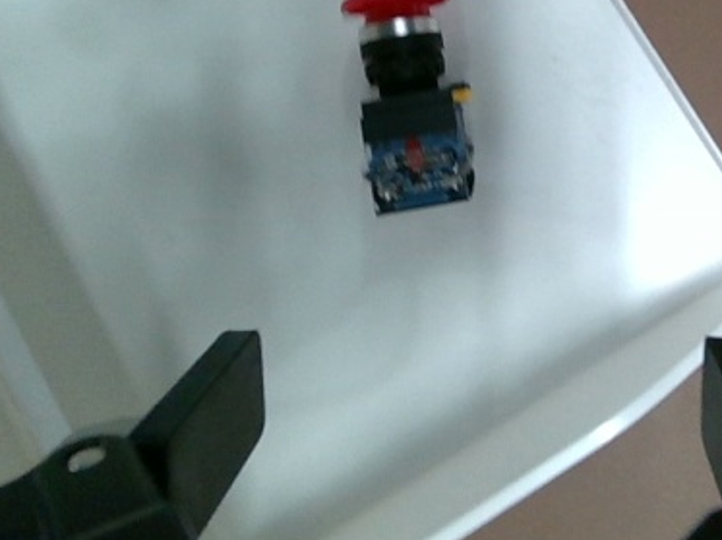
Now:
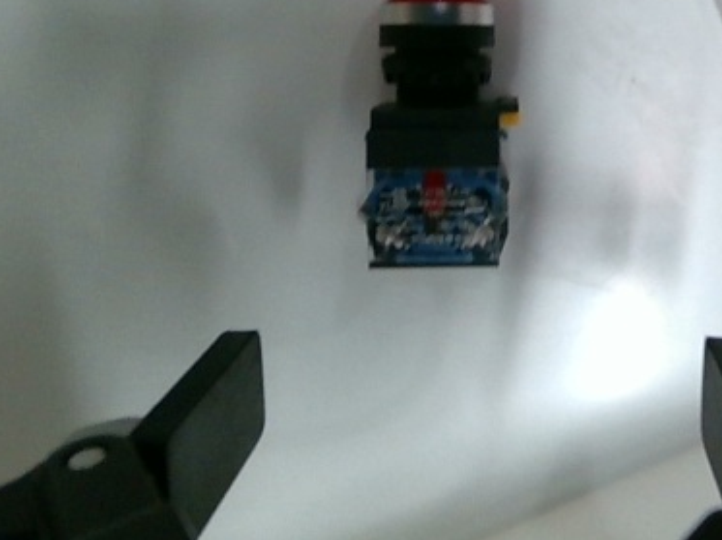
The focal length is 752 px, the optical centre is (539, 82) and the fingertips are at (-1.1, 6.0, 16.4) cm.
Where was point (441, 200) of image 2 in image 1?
[420, 158]
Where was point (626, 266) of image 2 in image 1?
[571, 196]
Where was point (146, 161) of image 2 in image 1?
[208, 180]
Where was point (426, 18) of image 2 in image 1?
[390, 32]
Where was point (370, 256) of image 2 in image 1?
[376, 207]
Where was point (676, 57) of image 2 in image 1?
[585, 39]
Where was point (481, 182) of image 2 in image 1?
[446, 142]
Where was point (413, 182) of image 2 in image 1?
[398, 149]
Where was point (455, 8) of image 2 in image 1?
[410, 22]
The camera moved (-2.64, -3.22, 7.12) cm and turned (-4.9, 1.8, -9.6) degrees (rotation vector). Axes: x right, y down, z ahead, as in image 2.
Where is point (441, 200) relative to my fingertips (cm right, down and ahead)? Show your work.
Match in image 1: (420, 158)
Lens distortion: small
Corrected for the turn = (420, 158) rotated by (4.9, -1.8, 9.6) degrees = (391, 71)
Shift in y = 71 - 200 = -129 px
Pixels from centre = 71 - 82 = -11 px
Depth = (focal length * move down - pixels from centre * move ahead) / shift = (752 * (-3.22) - (-11) * 7.12) / (-129) = (-2421.44 - (-78.32)) / (-129) = -2343.12 / (-129) = 18.2 cm
Right of the camera = (x - centre x) * depth / focal length = (441 - 539) * 18.2 / 752 = -2.4 cm
Down from the camera = (y - centre y) * depth / focal length = (200 - 82) * 18.2 / 752 = 2.9 cm
From the fingertips = (right, down, depth) - fingertips = (-2.4, 2.9, 18.2) - (-1.1, 6.0, 16.4) = (-1.3, -3.1, 1.8) cm
Would closing now pinch that exact spot? no
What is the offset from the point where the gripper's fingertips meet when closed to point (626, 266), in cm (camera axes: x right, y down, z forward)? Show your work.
Match in image 1: (571, 196)
Lens distortion: small
Corrected for the turn = (571, 196) rotated by (4.9, -1.8, 9.6) degrees = (533, 133)
Shift in y = 133 - 266 = -133 px
Pixels from centre = 133 - 82 = 51 px
Depth = (focal length * move down - pixels from centre * move ahead) / shift = (752 * (-3.22) - 51 * 7.12) / (-133) = (-2421.44 - 363.12) / (-133) = -2784.56 / (-133) = 20.9 cm
Right of the camera = (x - centre x) * depth / focal length = (626 - 539) * 20.9 / 752 = 2.4 cm
Down from the camera = (y - centre y) * depth / focal length = (266 - 82) * 20.9 / 752 = 5.1 cm
From the fingertips = (right, down, depth) - fingertips = (2.4, 5.1, 20.9) - (-1.1, 6.0, 16.4) = (3.5, -0.9, 4.5) cm
Would closing now pinch that exact spot? no
